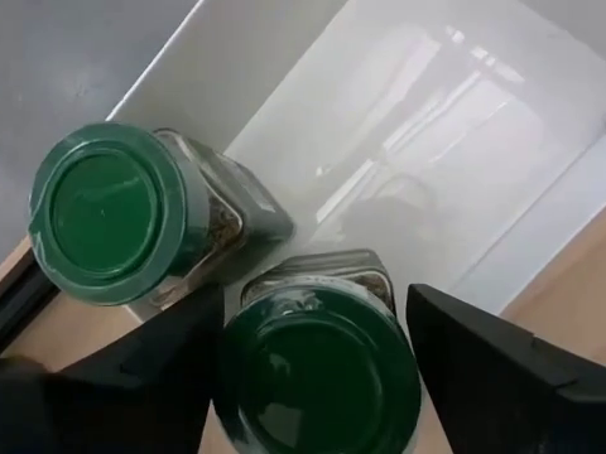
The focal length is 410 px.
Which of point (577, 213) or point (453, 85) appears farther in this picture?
point (453, 85)

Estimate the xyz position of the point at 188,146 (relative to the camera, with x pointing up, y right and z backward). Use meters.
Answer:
(0.023, -0.033, -0.115)

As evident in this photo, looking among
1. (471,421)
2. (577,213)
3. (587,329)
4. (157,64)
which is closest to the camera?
(471,421)

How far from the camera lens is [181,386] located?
0.229 feet

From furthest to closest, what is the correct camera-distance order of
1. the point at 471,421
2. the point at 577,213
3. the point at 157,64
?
the point at 577,213, the point at 157,64, the point at 471,421

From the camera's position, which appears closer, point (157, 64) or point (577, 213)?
point (157, 64)

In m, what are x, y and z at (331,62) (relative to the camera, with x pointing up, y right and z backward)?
(0.076, 0.013, -0.191)

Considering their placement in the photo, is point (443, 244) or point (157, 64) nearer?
point (157, 64)

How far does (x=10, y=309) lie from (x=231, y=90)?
16.7cm

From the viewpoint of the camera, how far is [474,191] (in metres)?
0.184

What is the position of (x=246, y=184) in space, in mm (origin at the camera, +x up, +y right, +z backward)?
(16, -22, -155)

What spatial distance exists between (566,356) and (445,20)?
0.530ft

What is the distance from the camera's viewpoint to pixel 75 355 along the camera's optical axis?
0.211 metres

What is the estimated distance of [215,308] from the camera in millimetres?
90

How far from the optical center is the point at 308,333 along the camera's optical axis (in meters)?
0.082

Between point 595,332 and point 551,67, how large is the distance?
0.367ft

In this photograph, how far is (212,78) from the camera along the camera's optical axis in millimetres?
147

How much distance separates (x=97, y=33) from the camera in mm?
935

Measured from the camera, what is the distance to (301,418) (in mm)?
82

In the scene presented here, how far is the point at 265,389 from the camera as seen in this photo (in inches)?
3.25

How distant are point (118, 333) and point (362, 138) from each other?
0.159 metres

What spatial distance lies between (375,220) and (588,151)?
90mm
